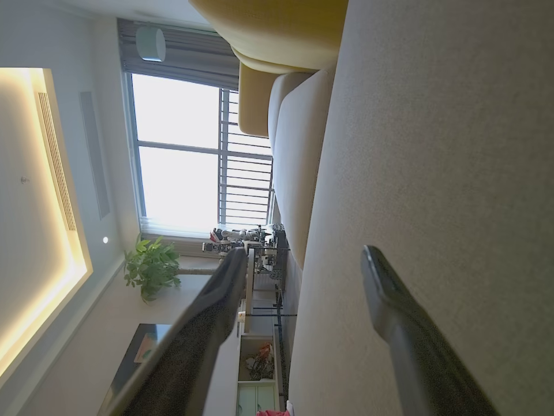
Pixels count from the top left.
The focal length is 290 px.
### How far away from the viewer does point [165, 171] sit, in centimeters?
That's 364 centimeters.

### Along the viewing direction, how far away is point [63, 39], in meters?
Roughly 2.59 meters.

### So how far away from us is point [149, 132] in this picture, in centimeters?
Maybe 344 centimeters.

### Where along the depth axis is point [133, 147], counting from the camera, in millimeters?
3480 millimeters or so.

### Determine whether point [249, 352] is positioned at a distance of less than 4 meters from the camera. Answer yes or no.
Yes

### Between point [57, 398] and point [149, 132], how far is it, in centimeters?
It's about 267 centimeters.

